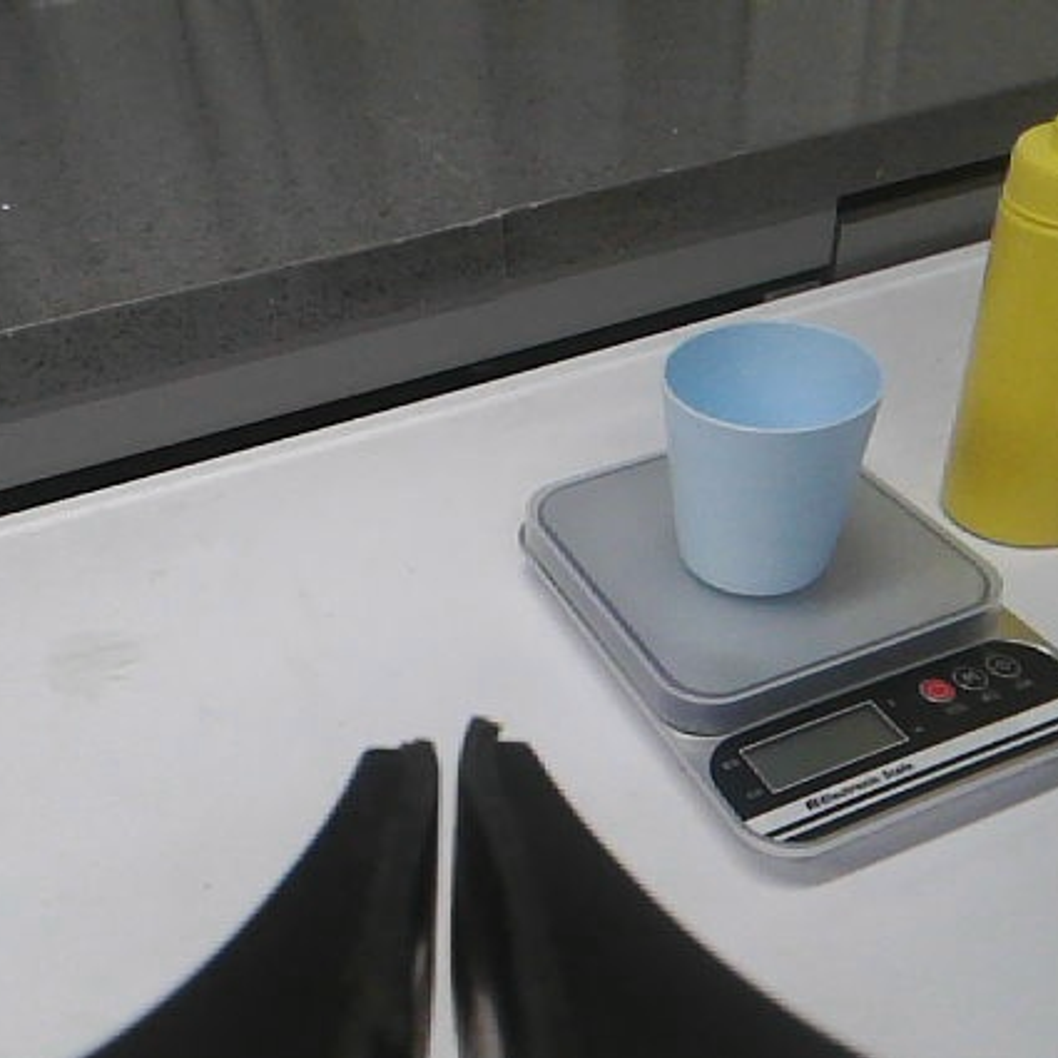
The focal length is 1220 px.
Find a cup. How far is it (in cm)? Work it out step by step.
Location: (770, 461)
Edges: (774, 322), (774, 596)
Size in pixels = 596 - 322 = 274 px
Physical size ~ 10.1 cm
Distance from the camera = focal length * physical size / size in pixels = 1220 * 10.1 / 274 = 45.0 cm
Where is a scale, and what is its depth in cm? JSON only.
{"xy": [810, 650], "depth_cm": 43.7}
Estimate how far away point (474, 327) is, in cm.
65.6
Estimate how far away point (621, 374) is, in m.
0.666
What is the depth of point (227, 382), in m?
0.620
